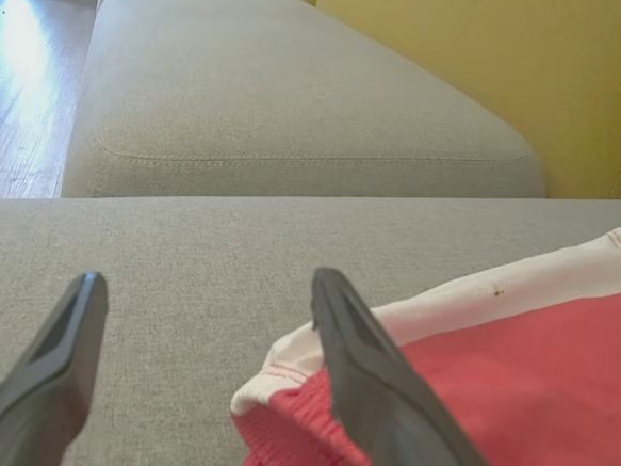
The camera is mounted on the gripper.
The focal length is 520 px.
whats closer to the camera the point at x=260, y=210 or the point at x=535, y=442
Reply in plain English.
Comparing how far the point at x=260, y=210 and the point at x=535, y=442 are from the camera, the nearer is the point at x=535, y=442.
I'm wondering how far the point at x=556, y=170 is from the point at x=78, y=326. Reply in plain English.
The straight-line distance between the point at x=78, y=326 and the point at x=556, y=170 is 73.5 centimeters.
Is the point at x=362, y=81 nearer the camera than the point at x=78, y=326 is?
No.
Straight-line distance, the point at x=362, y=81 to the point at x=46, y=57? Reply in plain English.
A straight line from the point at x=362, y=81 to the point at x=46, y=57 would be 170.0 centimeters long.
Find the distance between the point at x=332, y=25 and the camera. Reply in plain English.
The point at x=332, y=25 lies at roughly 111.4 centimeters from the camera.
